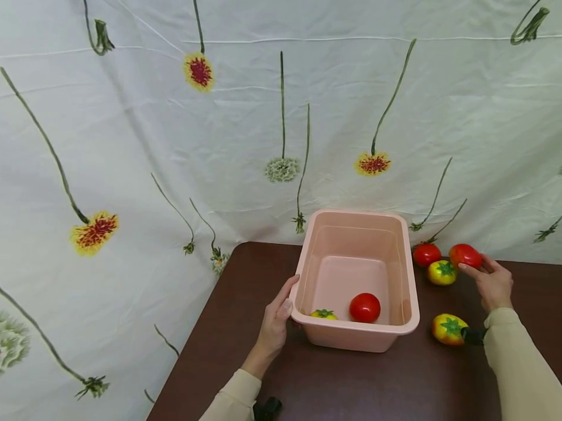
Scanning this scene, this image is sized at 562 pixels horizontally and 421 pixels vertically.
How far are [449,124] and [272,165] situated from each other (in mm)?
353

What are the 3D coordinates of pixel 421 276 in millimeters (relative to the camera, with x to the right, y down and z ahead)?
(373, 195, 708)

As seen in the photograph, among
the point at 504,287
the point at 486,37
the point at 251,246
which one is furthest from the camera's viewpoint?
the point at 251,246

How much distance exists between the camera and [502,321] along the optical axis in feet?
1.439

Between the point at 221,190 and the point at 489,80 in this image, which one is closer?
the point at 489,80

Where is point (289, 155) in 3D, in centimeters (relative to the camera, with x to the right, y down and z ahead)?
(1.8, -12.7, 59.1)

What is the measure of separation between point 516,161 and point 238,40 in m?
0.526

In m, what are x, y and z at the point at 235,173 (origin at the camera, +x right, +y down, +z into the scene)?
(-0.095, -0.088, 0.627)

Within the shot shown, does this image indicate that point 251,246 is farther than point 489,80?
Yes

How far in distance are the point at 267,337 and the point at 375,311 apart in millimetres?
253

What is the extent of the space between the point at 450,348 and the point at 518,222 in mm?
365

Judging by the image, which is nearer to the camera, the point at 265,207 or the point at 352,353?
the point at 352,353

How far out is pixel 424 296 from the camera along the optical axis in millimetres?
706

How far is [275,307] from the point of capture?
0.519m

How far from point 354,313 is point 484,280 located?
0.281 m

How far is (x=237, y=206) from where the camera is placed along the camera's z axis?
719 millimetres

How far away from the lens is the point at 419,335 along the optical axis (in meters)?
0.609

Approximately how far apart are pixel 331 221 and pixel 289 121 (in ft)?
1.038

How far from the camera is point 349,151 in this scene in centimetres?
57.2

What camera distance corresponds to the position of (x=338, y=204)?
2.212 feet

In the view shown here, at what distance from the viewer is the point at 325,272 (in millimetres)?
740

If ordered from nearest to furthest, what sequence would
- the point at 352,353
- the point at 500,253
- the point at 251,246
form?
the point at 352,353 → the point at 500,253 → the point at 251,246

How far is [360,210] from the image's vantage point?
67.7cm
